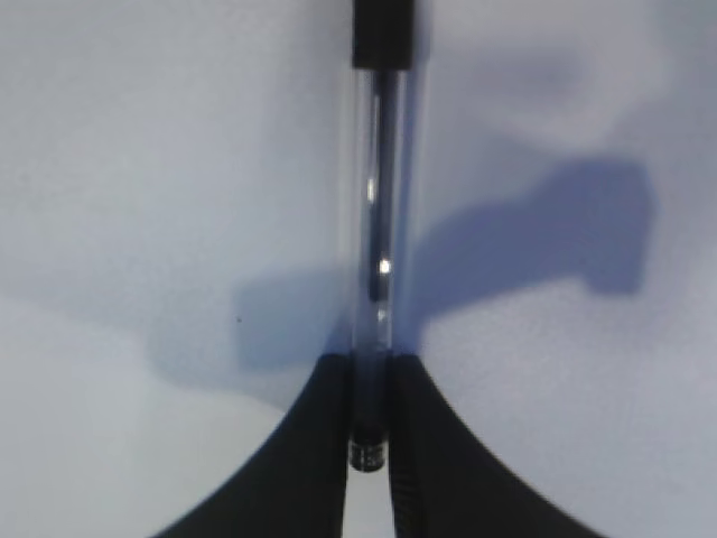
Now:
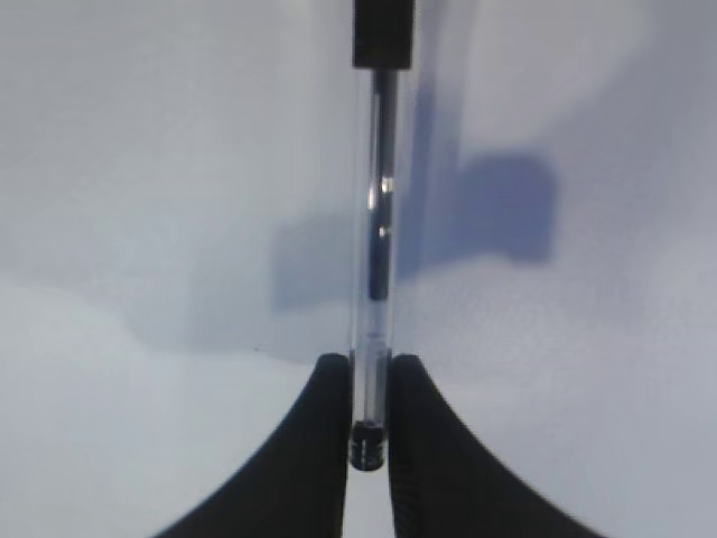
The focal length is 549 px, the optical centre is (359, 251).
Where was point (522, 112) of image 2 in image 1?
[631, 77]
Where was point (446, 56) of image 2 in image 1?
out of view
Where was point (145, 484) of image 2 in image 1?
[97, 453]
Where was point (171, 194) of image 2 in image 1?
[174, 112]
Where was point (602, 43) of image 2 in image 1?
out of view
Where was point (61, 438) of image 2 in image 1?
[2, 388]
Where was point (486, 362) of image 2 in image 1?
[521, 372]
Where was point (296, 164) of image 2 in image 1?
[337, 99]
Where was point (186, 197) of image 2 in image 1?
[192, 120]
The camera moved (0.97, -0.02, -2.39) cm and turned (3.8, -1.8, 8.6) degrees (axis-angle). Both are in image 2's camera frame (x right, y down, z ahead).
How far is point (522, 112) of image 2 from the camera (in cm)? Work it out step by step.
Same point in image 1: (631, 77)
Lens distortion: small
Corrected for the turn = (631, 77) rotated by (-3.8, 1.8, -8.6) degrees = (620, 74)
Parallax in x = 620 - 522 = 98 px
Pixels from centre = 620 - 359 = 261 px
Depth = (focal length * move right - pixels from centre * move ahead) / parallax = (549 * 0.97 - 261 * (-2.39)) / 98 = (532.53 - (-623.79)) / 98 = 1156.32 / 98 = 11.8 cm
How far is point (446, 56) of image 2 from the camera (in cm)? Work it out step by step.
Same point in image 1: out of view, so can't triangulate
Depth by eye ~ 11.6 cm
